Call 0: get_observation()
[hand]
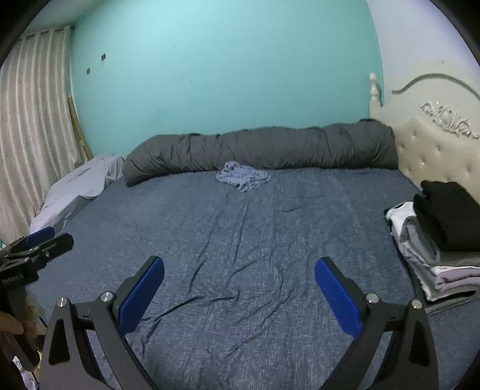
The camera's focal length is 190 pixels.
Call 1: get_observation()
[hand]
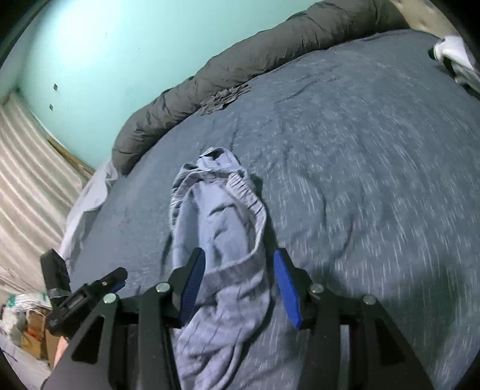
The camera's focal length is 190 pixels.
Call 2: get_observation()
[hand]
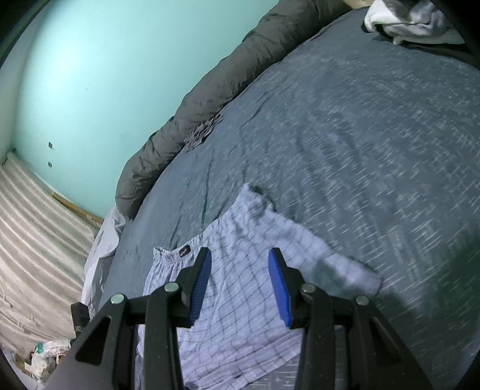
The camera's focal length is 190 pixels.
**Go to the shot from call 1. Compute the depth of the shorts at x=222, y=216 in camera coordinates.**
20.3 cm

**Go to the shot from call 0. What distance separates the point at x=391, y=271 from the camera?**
35.7 cm

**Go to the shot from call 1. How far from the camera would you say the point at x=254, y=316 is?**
14.2 cm

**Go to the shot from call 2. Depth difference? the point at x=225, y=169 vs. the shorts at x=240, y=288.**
19.7 cm

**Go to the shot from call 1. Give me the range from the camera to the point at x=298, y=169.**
22.1 cm

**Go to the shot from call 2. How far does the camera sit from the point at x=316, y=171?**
19.8 cm

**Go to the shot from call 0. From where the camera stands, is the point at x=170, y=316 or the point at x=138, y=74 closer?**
The point at x=170, y=316

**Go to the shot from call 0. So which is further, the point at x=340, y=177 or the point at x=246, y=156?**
The point at x=246, y=156

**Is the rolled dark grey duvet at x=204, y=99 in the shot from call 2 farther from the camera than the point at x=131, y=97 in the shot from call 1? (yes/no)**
No

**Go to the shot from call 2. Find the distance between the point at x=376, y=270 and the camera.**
10.0 cm

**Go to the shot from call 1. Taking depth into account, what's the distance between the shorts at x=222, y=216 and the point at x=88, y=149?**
199.9 cm

